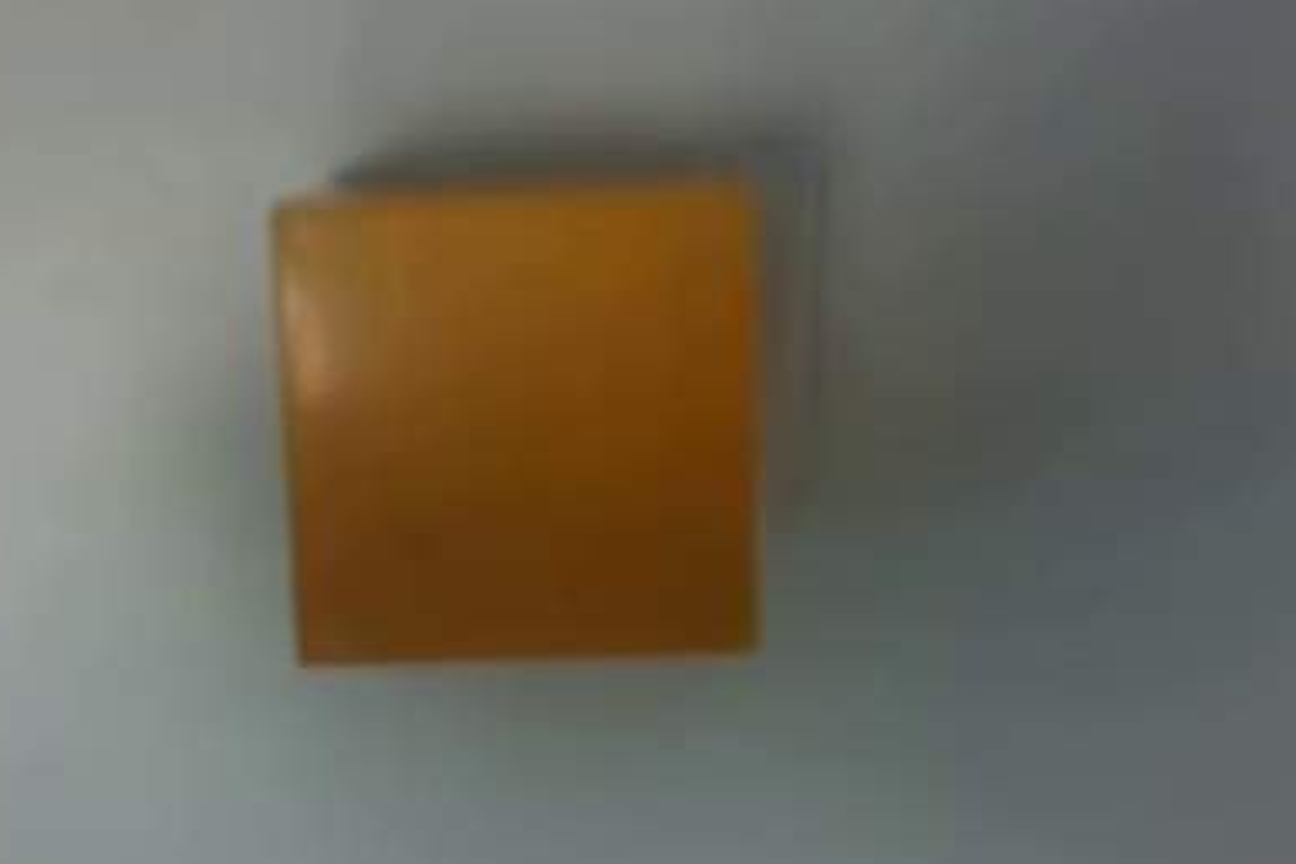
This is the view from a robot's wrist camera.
[INFO] true width of the orange cube (centimeters): 4
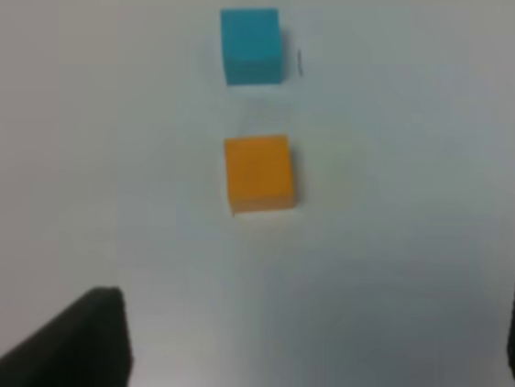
[INFO] true width of the blue cube at [249, 44] (centimeters): 4
